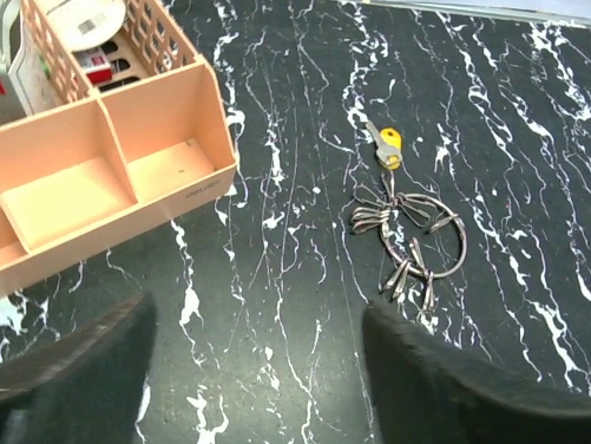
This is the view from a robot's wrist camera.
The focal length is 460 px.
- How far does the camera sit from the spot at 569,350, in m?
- Roughly 0.413 m from the viewpoint.
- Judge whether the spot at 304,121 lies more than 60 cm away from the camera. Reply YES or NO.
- NO.
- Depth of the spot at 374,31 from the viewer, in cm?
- It's 54.2 cm away.
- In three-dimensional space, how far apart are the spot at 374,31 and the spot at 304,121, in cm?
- roughly 16.9 cm
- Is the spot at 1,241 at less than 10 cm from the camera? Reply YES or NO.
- NO.
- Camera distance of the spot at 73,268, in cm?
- 32.6 cm or so.
